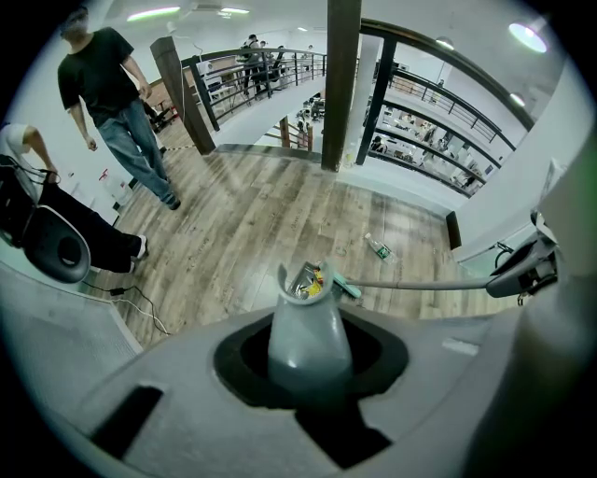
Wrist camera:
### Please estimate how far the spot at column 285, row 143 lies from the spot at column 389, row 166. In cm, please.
About 284.8 centimeters, straight-line.

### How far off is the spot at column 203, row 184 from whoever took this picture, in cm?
The spot at column 203, row 184 sits about 106.1 centimeters away.

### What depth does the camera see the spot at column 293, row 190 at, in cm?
It's about 96.9 centimeters away.

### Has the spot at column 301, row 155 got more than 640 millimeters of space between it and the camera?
yes

